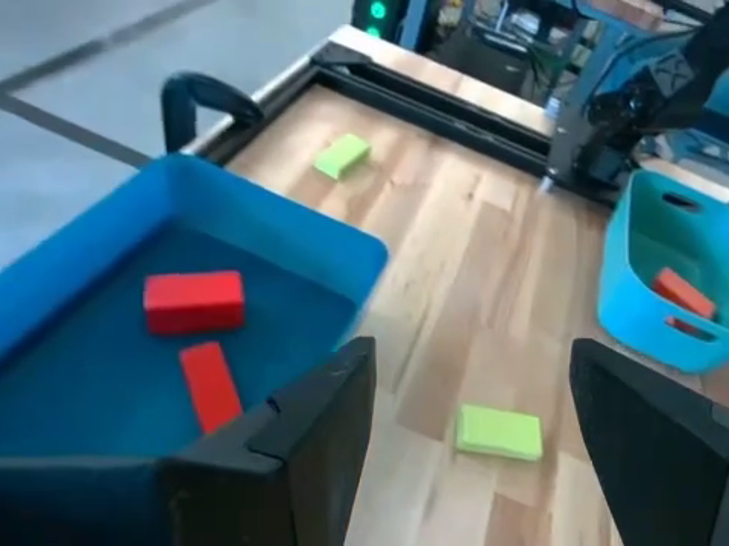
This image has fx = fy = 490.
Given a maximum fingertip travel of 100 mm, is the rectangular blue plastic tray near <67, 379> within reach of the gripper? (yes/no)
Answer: No
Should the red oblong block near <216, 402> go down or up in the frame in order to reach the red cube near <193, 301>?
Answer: Up
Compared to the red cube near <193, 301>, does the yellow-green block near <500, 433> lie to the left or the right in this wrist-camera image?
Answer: Right
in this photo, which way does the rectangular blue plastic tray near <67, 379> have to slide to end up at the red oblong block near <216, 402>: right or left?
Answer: Right
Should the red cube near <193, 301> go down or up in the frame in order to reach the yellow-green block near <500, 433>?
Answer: Down
